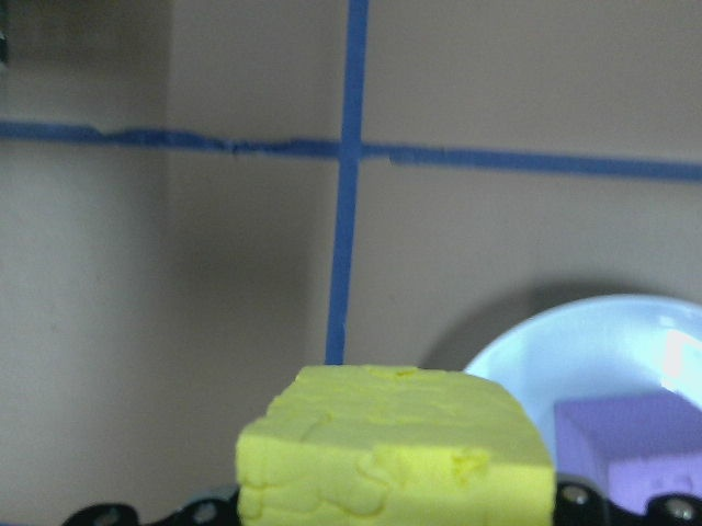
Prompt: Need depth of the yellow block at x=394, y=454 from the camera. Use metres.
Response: 0.105 m

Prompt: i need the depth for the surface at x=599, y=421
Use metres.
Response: 0.252 m

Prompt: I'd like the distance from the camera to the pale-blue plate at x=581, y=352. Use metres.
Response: 0.265 m

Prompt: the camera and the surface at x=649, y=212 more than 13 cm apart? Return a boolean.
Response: true

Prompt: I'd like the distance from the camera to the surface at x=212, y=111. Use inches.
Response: 10.5 in

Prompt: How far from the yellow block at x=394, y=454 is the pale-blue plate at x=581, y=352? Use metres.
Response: 0.194 m

